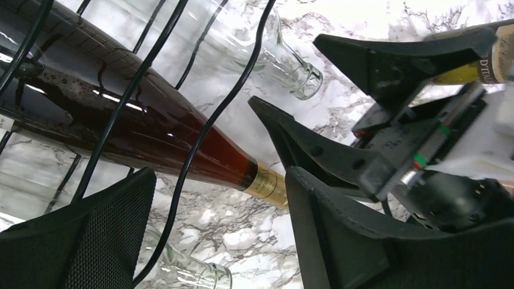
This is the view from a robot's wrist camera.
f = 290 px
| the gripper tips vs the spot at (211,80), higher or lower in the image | Lower. |
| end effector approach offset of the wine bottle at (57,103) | 0.024 m. |
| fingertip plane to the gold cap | 0.040 m. |
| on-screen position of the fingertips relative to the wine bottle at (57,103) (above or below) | Below. |
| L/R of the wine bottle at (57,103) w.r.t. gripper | Left. |
